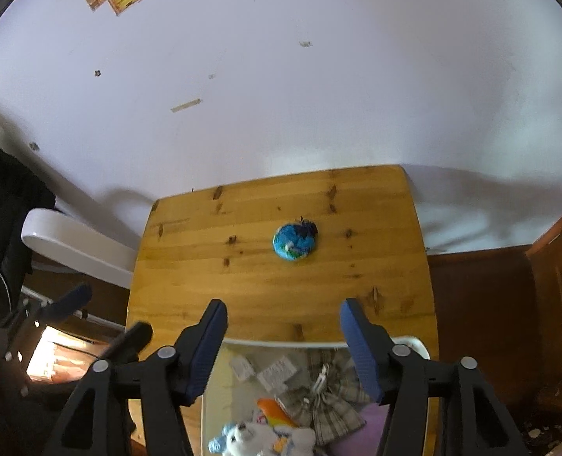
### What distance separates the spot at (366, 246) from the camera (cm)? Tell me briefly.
The depth of the spot at (366, 246) is 41.4cm.

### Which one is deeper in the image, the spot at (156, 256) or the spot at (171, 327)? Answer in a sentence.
Between the spot at (156, 256) and the spot at (171, 327), the one that lies farther from the camera is the spot at (156, 256).

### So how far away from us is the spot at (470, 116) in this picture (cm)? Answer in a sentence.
In camera coordinates, the spot at (470, 116) has a depth of 35.3cm.

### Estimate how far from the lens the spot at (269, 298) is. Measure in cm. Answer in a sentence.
The camera sees the spot at (269, 298) at a depth of 42.3cm.

